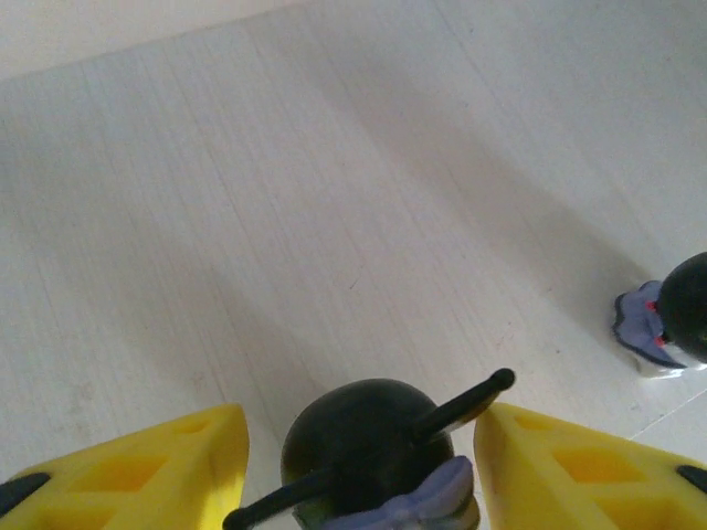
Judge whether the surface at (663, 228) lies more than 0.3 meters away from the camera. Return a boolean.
false
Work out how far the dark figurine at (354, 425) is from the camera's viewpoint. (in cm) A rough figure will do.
8
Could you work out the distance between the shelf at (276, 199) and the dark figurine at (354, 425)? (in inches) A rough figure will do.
3
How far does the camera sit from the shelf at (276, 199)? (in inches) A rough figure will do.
6
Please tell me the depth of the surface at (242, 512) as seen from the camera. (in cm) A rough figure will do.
7
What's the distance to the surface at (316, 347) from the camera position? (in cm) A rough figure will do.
13
